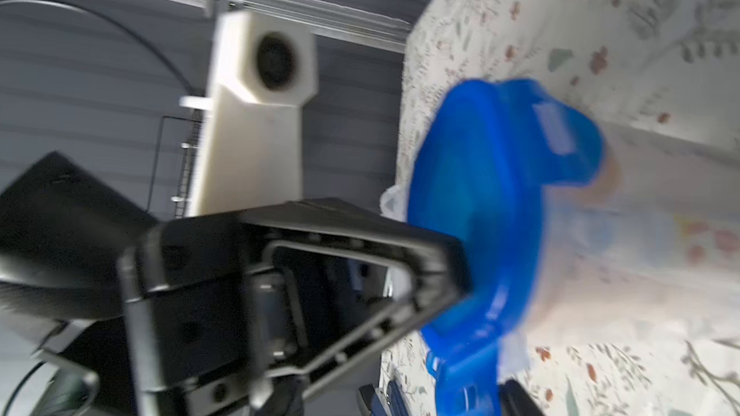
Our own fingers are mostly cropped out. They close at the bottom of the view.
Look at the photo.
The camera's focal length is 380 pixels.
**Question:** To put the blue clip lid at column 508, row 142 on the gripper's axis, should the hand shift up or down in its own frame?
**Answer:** Go up.

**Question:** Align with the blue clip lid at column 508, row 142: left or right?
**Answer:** It's right for the blue clip lid at column 508, row 142.

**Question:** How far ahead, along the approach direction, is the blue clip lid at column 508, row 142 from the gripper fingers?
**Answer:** Around 3.0 centimetres forward.

